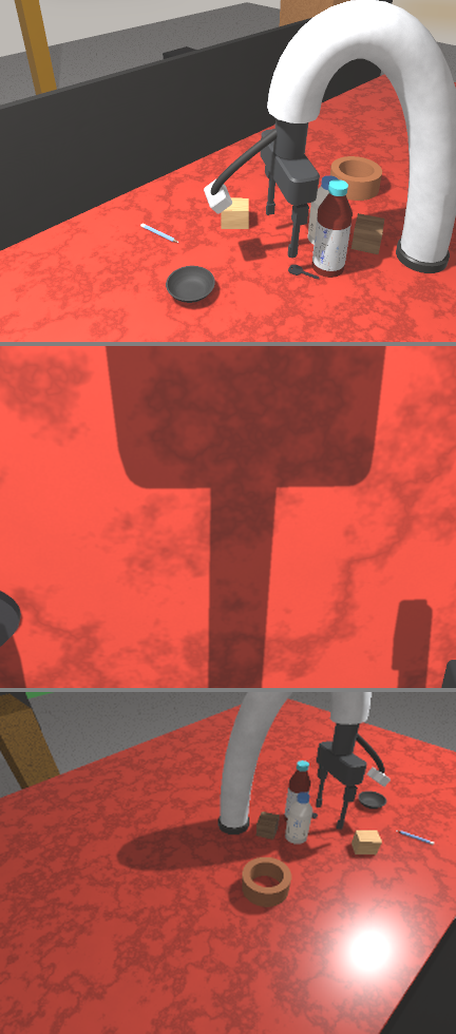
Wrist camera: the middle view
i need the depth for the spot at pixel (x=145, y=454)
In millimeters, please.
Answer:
The camera is 148 mm from the spot at pixel (x=145, y=454).
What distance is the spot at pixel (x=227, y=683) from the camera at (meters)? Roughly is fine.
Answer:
Maybe 0.19 m.
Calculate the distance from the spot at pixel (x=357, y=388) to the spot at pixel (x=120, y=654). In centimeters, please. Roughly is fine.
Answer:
10 cm or so.
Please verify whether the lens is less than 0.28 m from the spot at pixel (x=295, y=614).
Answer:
yes
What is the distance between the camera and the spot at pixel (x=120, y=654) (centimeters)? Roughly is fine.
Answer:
Its depth is about 18 cm.
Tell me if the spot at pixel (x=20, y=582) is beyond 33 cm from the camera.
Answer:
no
